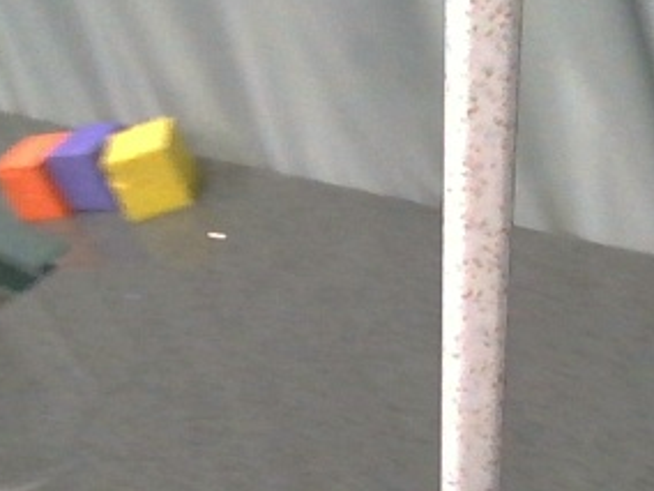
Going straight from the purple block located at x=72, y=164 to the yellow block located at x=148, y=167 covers eight centimetres.
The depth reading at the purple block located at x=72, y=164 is seventy-nine centimetres.
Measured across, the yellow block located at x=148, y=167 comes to seven centimetres.
